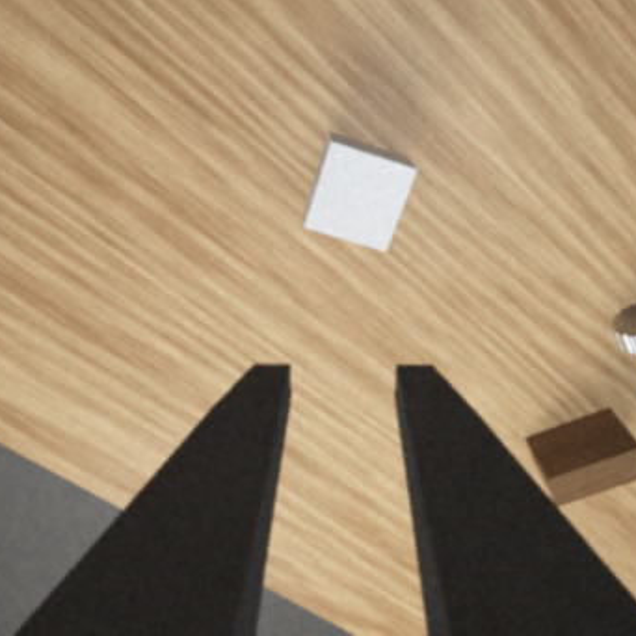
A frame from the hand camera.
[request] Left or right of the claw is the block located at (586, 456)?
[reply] right
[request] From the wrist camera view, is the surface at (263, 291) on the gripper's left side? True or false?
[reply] true
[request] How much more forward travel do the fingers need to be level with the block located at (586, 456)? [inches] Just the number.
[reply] 6.0
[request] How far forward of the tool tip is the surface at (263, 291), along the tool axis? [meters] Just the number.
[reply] 0.167
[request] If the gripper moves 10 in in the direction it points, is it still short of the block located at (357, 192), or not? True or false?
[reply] false
